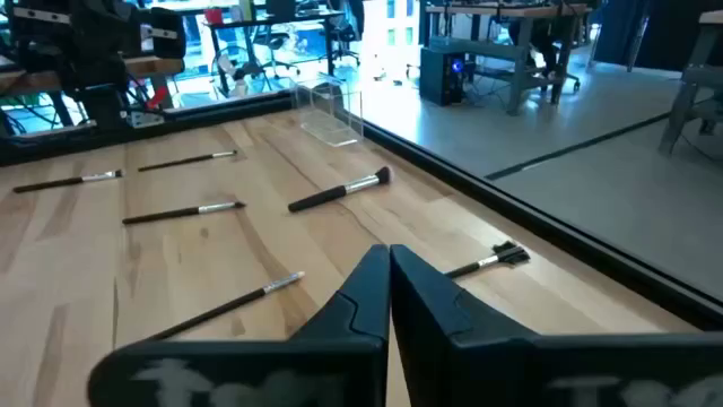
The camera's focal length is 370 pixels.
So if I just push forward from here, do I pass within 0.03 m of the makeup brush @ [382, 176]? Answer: no
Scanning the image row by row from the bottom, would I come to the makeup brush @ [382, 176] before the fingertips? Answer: No.
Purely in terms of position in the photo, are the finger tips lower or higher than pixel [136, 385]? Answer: In the photo, the finger tips appear higher than pixel [136, 385].
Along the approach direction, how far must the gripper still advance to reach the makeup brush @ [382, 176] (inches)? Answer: Around 13.2 in forward.
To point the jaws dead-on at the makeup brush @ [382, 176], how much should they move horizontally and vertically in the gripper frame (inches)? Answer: Go 0.7 in right and 3.0 in down.
